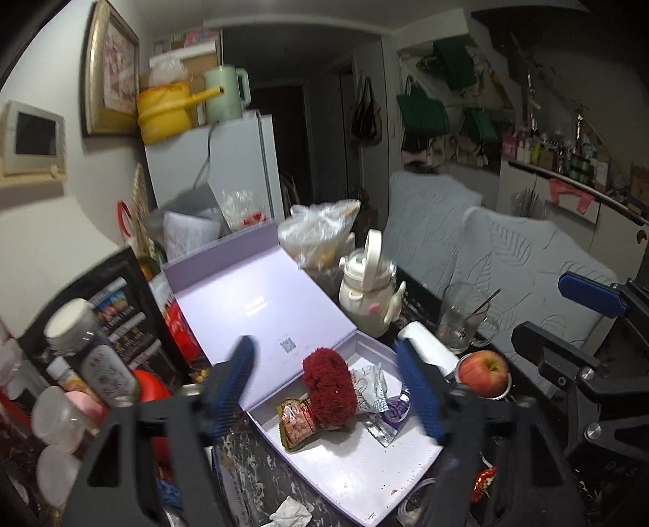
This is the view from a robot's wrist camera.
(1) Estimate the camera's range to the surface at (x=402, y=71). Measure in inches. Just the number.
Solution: 55.8
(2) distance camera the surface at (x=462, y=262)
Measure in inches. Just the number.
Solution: 21.9
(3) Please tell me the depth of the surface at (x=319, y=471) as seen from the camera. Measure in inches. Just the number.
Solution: 9.9
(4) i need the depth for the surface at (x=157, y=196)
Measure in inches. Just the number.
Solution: 30.1
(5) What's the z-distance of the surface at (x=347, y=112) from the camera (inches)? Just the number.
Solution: 99.2
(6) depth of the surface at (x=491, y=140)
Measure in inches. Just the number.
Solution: 68.8
